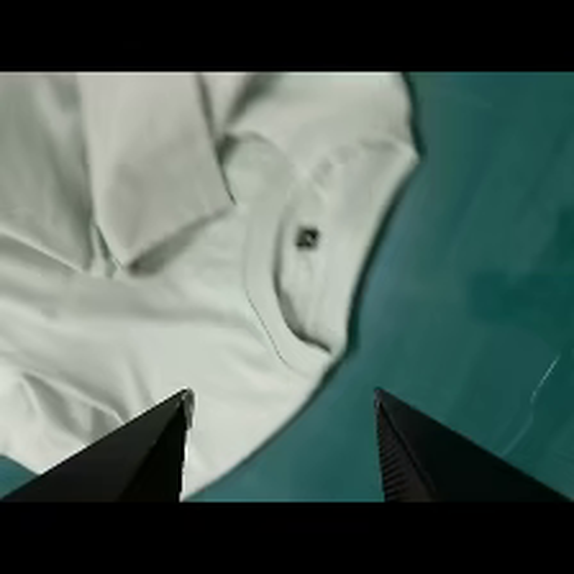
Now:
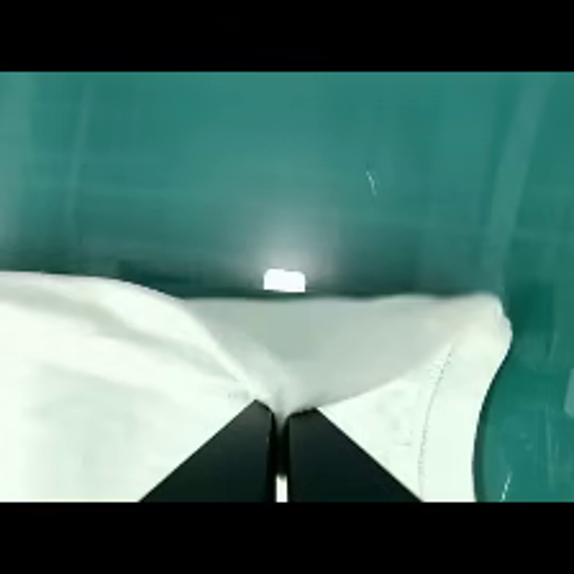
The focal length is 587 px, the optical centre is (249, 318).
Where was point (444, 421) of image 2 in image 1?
out of view
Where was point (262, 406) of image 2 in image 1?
on the gripper
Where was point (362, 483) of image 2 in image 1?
on the gripper
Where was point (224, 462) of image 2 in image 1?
on the gripper
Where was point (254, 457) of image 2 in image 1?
on the gripper
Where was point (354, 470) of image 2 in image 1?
on the gripper
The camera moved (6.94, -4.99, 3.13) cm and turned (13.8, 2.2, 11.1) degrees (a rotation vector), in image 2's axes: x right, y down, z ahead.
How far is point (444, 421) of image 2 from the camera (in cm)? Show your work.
Match in image 1: out of view, so can't triangulate
Depth ≈ 29.1 cm
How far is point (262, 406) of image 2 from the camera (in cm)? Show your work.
Match in image 1: it moves with the camera, so can't triangulate
Depth ≈ 15.3 cm
